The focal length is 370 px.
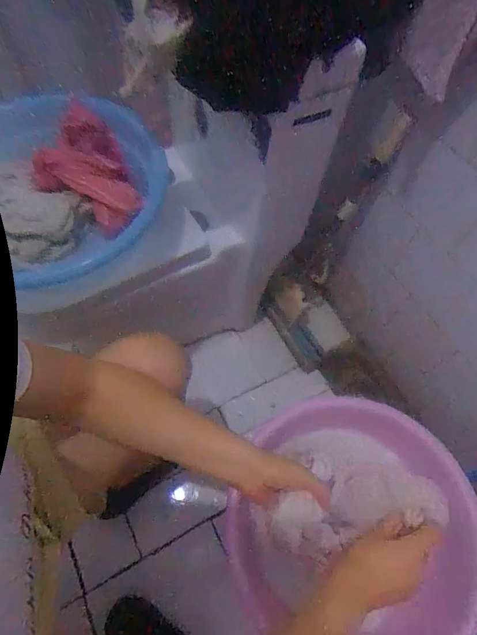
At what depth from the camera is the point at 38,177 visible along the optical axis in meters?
0.620

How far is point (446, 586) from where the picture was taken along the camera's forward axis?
49.1 centimetres

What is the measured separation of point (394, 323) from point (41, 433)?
0.822m

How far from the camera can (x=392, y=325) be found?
95.5 cm

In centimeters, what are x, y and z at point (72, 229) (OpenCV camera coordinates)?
(-28.1, -15.0, 63.1)

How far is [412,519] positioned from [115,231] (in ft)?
2.012

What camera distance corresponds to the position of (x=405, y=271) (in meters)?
0.870

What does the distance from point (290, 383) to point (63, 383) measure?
27.98 inches

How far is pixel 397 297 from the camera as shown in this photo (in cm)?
91.2

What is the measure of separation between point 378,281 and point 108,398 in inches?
28.00

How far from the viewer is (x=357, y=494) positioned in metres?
0.576

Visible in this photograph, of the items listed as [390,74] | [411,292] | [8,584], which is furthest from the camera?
[411,292]

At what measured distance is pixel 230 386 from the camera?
1089 millimetres

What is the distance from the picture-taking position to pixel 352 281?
3.127 feet

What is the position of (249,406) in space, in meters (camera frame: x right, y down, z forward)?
(0.031, 0.247, 1.026)

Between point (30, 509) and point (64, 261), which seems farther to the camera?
point (64, 261)

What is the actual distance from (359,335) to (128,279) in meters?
0.642

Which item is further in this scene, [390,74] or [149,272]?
[149,272]

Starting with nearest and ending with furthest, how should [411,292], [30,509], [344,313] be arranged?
[30,509] → [411,292] → [344,313]

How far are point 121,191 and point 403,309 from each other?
700mm

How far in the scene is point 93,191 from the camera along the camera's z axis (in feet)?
2.042

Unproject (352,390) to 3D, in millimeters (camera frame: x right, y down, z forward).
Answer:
(308, 199, 1007)

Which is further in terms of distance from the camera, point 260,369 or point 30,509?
point 260,369
